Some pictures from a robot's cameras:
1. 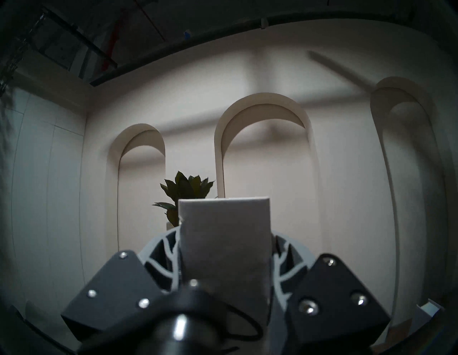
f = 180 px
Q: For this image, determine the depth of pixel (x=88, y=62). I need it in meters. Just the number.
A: 2.81
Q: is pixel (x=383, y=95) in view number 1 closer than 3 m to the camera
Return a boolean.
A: true
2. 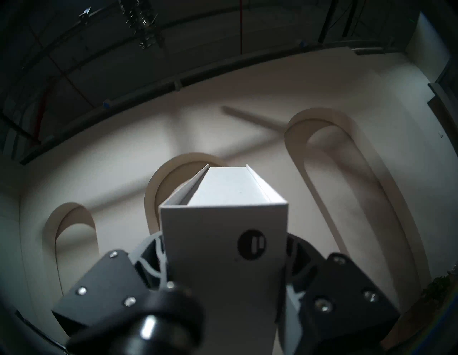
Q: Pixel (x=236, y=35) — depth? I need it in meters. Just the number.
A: 3.18
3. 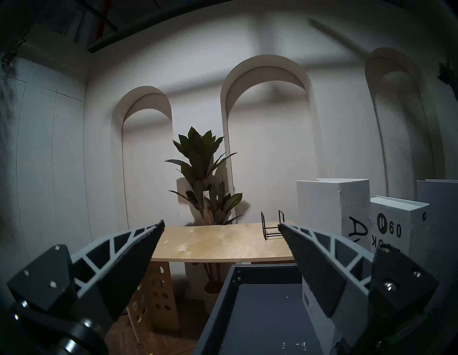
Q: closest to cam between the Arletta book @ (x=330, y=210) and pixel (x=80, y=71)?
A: Arletta book @ (x=330, y=210)
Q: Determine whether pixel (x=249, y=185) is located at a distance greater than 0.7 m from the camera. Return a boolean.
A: true
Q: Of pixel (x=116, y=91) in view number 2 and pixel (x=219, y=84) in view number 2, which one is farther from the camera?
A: pixel (x=116, y=91) in view number 2
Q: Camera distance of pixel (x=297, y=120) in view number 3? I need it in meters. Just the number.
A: 1.56
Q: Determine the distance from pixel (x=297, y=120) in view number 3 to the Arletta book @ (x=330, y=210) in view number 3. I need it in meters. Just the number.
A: 1.55
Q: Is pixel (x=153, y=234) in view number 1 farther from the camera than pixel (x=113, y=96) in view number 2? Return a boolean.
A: false
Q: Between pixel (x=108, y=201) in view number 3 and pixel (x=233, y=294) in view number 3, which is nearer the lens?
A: pixel (x=233, y=294) in view number 3
